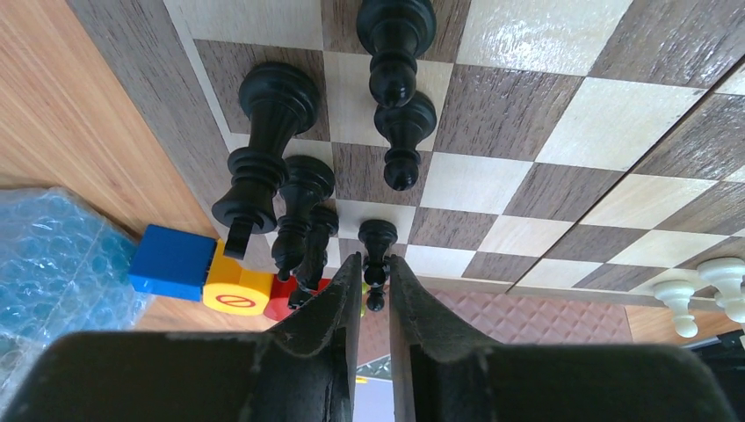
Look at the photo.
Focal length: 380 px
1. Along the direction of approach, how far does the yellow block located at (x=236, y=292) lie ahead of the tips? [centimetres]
approx. 2.2 centimetres
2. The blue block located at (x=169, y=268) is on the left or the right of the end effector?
left
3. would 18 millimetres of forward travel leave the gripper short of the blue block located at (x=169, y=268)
yep
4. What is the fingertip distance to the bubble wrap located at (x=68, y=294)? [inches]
approx. 6.5 inches
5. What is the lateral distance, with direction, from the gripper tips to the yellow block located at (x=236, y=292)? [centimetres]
left 8.1 centimetres
